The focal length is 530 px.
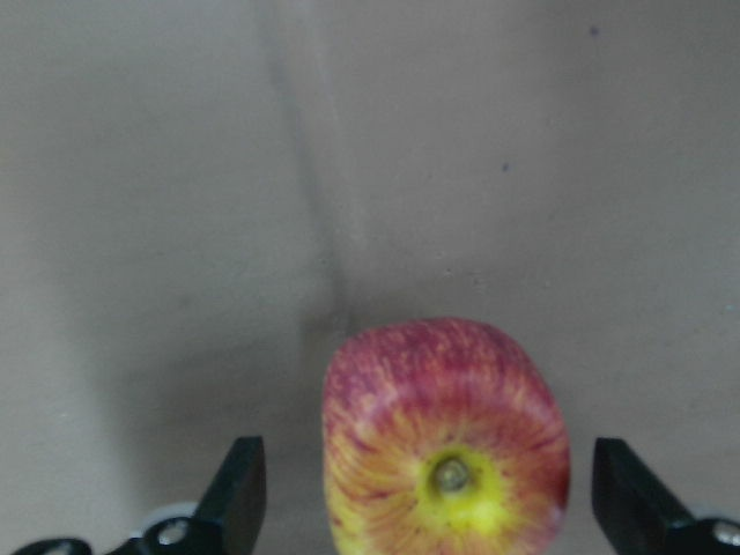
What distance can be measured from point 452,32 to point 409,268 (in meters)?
0.077

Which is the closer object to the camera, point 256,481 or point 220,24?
point 256,481

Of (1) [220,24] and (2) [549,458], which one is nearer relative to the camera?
(2) [549,458]

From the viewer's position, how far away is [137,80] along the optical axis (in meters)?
0.174

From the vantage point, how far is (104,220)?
0.587 ft

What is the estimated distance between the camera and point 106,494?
190 millimetres

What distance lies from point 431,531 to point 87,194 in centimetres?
14.9

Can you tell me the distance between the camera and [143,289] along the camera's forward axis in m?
0.181

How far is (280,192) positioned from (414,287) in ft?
0.179

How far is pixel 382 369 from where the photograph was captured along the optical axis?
0.421 ft

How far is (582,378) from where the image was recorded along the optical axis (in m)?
0.182

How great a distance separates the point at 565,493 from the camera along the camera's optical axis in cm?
12.5

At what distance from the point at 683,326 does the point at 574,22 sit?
0.106 metres

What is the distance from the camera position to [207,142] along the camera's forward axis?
0.577ft

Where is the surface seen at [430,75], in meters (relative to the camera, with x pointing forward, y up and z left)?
(0.172, 0.065, -0.018)

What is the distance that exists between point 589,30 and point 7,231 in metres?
0.203

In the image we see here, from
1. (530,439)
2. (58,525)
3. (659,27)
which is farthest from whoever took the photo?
(58,525)

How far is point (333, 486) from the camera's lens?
126 millimetres

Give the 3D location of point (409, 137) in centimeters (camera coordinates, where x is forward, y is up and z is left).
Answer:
(17.5, 4.6, -1.1)

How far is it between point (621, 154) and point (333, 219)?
0.316 feet

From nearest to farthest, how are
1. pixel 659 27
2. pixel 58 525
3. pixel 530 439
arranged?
pixel 530 439
pixel 659 27
pixel 58 525

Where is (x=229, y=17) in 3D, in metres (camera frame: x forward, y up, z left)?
(0.171, 0.083, 0.047)
